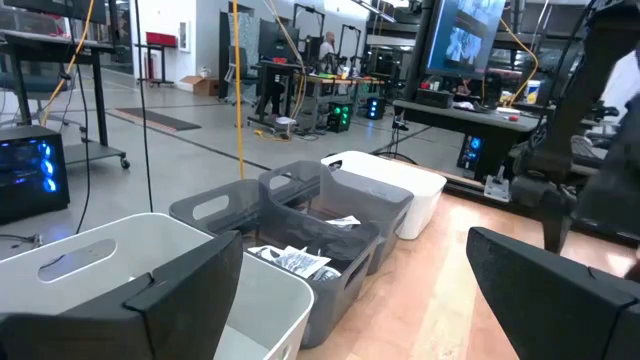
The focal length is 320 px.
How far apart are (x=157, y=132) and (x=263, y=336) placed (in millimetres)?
3277

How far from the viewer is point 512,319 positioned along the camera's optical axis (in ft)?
0.28

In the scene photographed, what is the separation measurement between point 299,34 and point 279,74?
0.63m

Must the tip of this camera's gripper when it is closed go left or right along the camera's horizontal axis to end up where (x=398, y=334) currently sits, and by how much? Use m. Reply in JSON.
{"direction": "right", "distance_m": 0.063}

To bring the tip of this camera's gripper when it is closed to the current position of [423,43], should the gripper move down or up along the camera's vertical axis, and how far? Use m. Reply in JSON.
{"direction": "up", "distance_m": 0.402}

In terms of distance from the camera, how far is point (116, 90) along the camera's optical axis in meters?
4.25

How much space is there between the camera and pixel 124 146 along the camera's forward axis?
8.688 feet

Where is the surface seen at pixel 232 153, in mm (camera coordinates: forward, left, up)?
(2753, 767, 254)

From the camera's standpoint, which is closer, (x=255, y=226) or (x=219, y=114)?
(x=255, y=226)

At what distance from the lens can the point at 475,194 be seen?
70.2 cm

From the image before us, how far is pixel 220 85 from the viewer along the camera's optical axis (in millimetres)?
4538

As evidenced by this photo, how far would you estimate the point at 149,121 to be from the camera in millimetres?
3291

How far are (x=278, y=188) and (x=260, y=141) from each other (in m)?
2.79

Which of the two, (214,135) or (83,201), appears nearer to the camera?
(83,201)

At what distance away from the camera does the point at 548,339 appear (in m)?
0.07

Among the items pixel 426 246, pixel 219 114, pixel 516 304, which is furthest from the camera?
pixel 219 114

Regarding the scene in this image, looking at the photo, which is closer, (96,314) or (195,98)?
(96,314)

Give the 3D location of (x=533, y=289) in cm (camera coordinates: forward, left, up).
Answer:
(7.7, -5.0, -2.5)

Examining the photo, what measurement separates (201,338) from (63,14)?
7.992ft

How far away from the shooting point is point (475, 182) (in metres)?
0.78

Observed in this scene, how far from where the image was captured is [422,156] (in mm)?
3502

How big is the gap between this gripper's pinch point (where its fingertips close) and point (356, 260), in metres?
0.19

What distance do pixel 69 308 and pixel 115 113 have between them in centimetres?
386.9

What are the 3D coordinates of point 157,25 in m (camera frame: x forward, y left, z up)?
(4.555, 2.347, 2.243)

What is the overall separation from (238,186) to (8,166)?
5.714ft

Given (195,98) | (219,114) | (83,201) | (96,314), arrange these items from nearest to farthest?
(96,314) < (83,201) < (219,114) < (195,98)

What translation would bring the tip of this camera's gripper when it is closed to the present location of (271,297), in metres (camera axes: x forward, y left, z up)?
(0.143, 0.050, -0.070)
